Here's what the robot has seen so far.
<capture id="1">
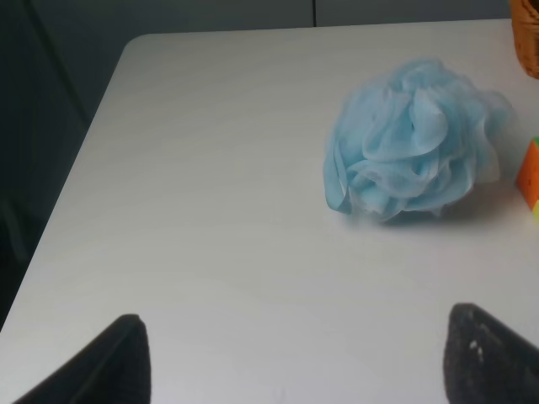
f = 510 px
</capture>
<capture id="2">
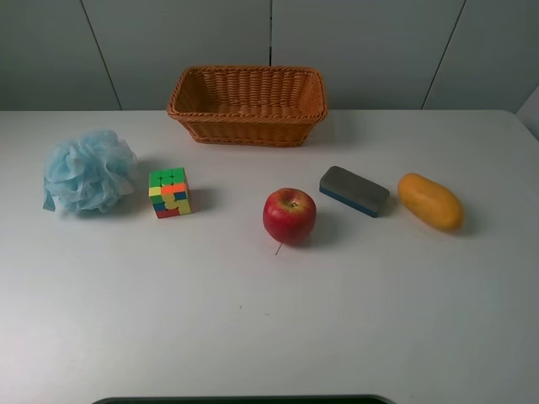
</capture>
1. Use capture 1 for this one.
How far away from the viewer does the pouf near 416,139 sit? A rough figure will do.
39cm
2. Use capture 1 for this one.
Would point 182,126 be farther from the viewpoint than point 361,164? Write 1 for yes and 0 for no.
1
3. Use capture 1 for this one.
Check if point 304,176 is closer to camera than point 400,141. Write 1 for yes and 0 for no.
0
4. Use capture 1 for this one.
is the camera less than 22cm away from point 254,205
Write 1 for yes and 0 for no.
0
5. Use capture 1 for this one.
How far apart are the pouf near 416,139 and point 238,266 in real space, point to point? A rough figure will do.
18cm
